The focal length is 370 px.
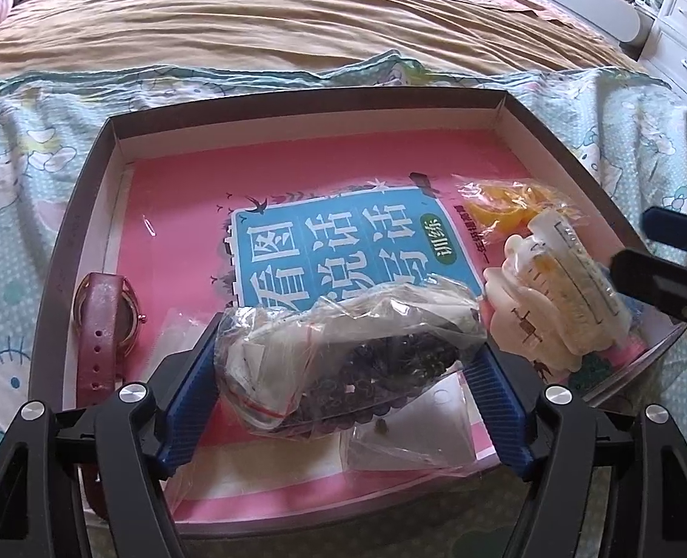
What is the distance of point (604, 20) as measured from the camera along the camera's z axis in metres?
1.018

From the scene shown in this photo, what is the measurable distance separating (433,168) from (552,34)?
55.9 centimetres

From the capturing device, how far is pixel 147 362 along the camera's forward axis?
14.7 cm

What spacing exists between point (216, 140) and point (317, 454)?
19.7cm

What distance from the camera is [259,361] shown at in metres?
0.093

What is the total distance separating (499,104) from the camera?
0.852 ft

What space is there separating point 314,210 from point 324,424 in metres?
0.132

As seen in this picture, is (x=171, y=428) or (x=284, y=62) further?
(x=284, y=62)

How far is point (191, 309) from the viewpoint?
0.164m

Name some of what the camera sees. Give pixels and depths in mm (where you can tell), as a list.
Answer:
- shallow dark-walled box (284, 107): 224 mm
- flat clear bag (405, 441)
- red-strapped watch (102, 326): 115 mm

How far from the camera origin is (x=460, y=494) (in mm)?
129

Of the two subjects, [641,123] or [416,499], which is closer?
[416,499]

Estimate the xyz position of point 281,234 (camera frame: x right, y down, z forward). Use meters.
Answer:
(-0.033, -0.023, 0.193)

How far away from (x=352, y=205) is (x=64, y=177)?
204mm

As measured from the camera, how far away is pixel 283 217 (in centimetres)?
20.0

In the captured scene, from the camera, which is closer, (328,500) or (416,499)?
(416,499)

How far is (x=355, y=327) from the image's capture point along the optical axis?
0.098m

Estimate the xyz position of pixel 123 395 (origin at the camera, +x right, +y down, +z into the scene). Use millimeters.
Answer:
(-50, 28, 72)
